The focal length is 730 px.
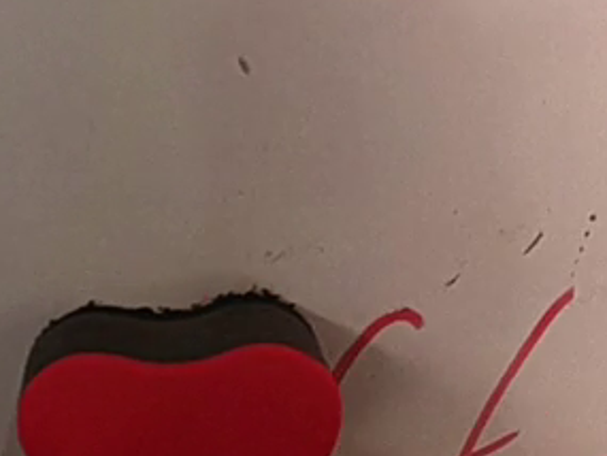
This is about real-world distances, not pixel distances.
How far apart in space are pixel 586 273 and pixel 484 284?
20 mm

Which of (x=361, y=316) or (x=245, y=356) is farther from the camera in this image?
(x=361, y=316)

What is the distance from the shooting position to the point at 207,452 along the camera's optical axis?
0.262 ft

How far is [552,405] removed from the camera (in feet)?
0.425

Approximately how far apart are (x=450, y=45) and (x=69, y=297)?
58 mm

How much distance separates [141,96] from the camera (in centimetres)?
8.1

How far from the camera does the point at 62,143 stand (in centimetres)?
8.1

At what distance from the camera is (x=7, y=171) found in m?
0.080

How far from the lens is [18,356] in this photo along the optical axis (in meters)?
0.092

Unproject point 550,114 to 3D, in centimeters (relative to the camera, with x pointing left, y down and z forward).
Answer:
(-3.5, -1.5, 9.8)

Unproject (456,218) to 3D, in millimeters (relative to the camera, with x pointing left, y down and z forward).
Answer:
(-22, -1, 101)

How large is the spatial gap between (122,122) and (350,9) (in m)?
0.030

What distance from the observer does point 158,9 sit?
0.078 metres

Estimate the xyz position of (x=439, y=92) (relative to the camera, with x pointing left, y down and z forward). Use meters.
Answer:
(-0.018, -0.017, 0.091)

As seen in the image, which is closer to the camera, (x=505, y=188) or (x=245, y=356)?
(x=245, y=356)

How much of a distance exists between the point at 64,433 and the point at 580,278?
8.3 centimetres

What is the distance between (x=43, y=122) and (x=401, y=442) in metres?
0.079

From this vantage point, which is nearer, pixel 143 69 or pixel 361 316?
pixel 143 69

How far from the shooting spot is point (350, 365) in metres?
0.108

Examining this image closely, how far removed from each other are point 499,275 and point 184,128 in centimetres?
5.4

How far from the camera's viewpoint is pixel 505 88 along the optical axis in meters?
0.094
